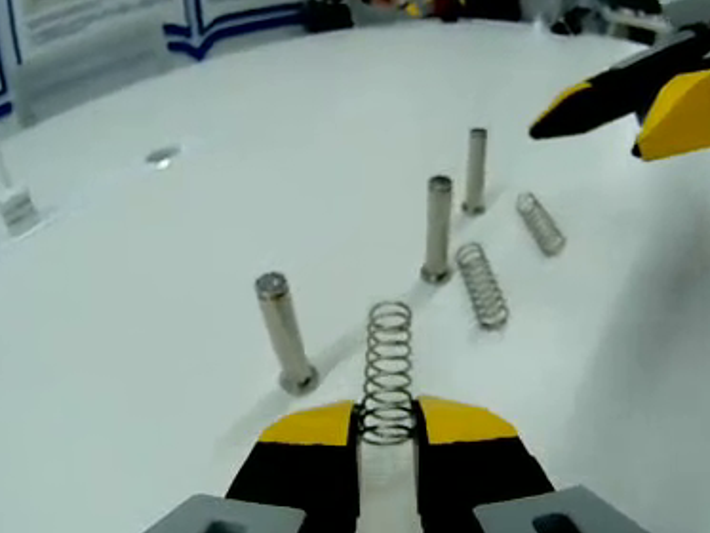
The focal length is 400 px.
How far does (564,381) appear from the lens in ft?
0.513

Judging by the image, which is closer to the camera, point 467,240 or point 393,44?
point 467,240

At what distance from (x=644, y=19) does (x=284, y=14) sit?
188.37 inches

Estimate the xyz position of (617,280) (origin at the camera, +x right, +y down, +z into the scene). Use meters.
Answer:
(0.150, 0.013, 0.198)

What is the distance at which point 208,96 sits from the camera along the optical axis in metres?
0.581

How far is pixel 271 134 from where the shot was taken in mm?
410

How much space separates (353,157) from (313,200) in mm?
80

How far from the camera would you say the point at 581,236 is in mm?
232

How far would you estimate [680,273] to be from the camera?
0.193m

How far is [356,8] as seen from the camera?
1290 mm

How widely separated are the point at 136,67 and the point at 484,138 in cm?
95.7

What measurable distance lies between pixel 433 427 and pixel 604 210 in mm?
243

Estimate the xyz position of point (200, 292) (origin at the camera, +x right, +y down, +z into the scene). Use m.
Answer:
(-0.089, 0.017, 0.222)

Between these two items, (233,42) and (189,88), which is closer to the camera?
(189,88)

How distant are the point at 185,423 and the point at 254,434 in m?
0.032

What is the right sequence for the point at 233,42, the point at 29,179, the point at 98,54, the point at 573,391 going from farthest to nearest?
1. the point at 233,42
2. the point at 98,54
3. the point at 29,179
4. the point at 573,391

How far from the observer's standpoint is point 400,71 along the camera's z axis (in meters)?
0.618

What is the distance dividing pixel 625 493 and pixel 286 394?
0.145m

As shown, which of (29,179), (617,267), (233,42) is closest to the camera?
(617,267)

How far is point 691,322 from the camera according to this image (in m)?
0.163

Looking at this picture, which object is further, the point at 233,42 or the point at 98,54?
the point at 233,42

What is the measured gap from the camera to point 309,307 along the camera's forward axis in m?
0.208

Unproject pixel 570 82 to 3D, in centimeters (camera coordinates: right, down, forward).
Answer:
(35.9, -29.6, 55.1)
